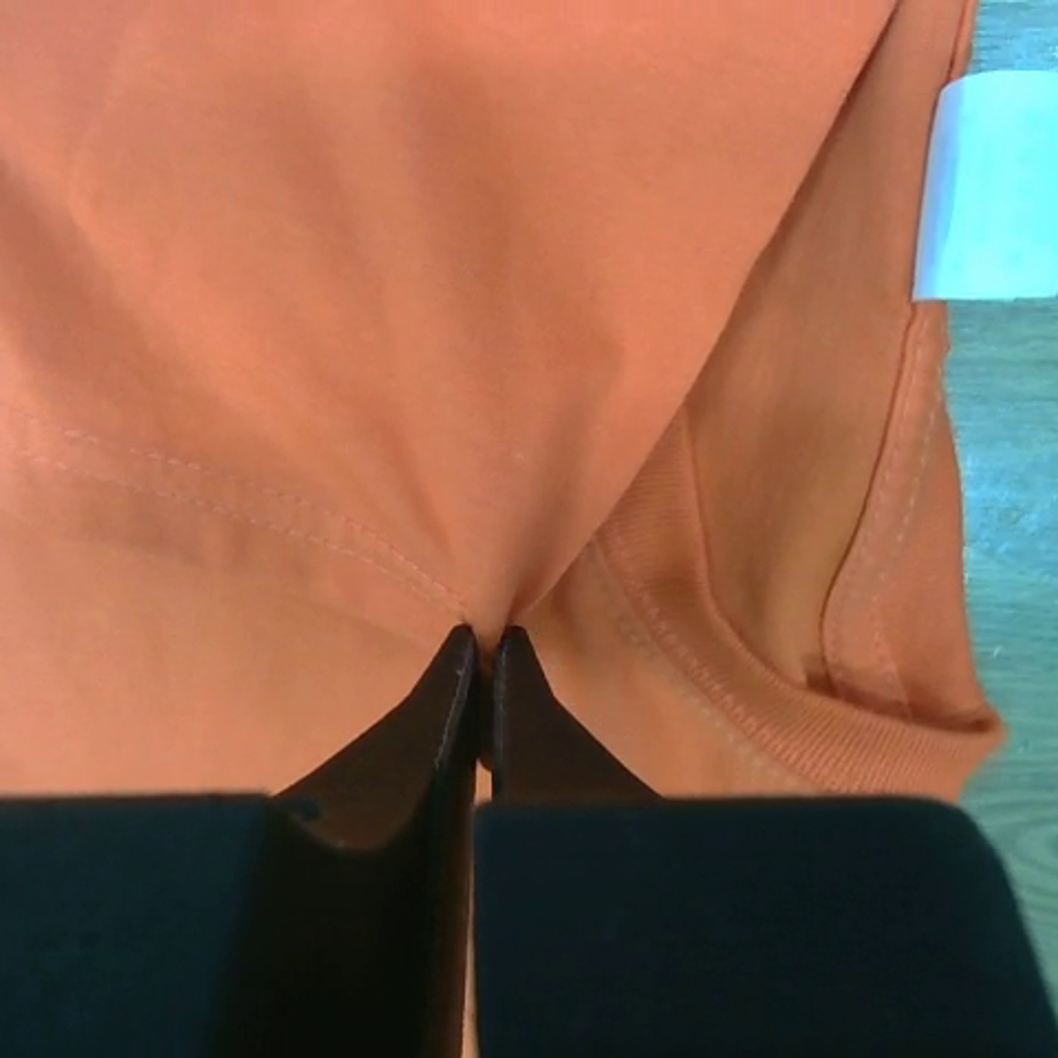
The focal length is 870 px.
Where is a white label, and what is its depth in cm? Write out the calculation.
Pixel: (1010, 188)
Endpoints: (994, 301), (1023, 72)
Size in pixels = sqrt((1023 - 994)**2 + (301 - 72)**2) = 231 px
Real size ~ 3.0 cm
Depth = focal length * real size / size in pixels = 870 * 3.0 / 231 = 11.3 cm
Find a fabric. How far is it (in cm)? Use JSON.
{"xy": [364, 287], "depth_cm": 14.7}
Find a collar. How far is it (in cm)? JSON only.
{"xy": [807, 704], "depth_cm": 15.5}
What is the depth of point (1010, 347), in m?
0.136
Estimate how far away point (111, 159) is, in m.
0.148
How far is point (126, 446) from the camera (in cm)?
16.6
